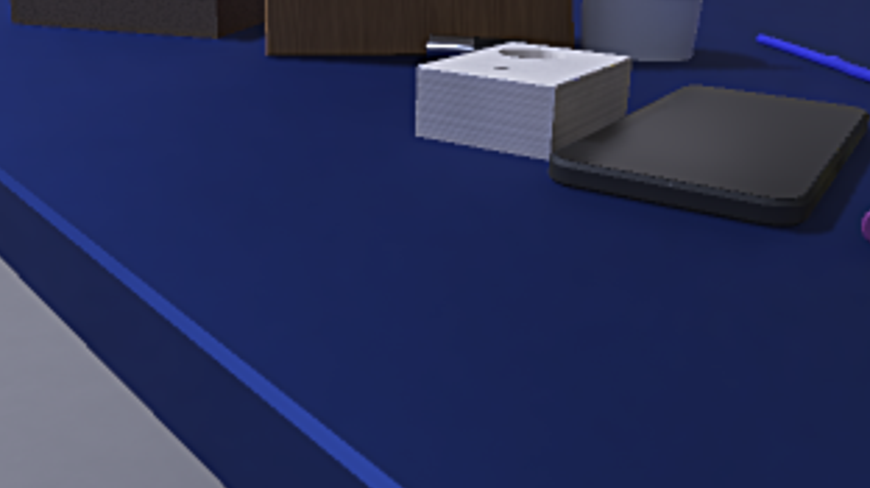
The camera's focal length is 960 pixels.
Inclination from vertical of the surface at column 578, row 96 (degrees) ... 1
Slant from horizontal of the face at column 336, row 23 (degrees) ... 76
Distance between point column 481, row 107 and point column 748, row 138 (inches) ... 3.6
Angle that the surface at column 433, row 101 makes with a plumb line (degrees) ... 0
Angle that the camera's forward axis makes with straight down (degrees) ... 70
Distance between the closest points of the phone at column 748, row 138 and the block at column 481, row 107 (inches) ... 0.3
